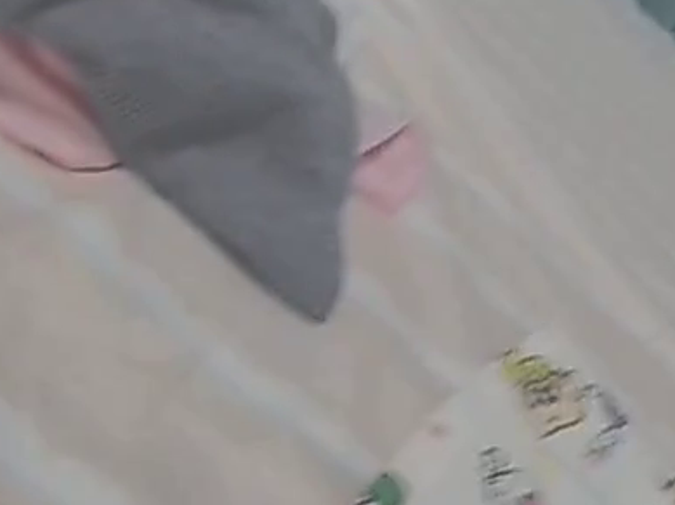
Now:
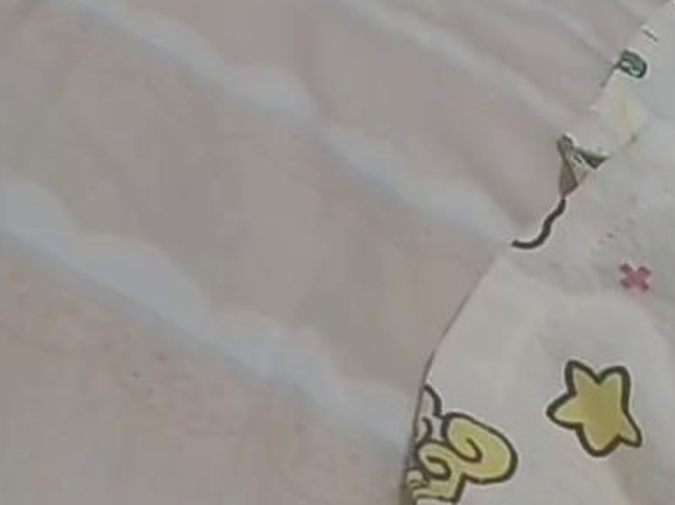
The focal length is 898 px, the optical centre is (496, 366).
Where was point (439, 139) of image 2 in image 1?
out of view
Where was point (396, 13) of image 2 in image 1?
[47, 461]
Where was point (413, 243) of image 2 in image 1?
out of view
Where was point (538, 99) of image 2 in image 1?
out of view
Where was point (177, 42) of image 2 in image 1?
out of view
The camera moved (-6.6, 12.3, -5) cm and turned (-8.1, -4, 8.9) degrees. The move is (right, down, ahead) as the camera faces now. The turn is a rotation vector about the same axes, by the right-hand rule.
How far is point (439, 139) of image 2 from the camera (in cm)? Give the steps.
In image 1: out of view, so can't triangulate
Estimated depth ≈ 24.4 cm
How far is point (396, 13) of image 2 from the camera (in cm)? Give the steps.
In image 1: (47, 461)
Lens distortion: too large to triangulate
Estimated depth ≈ 27.6 cm
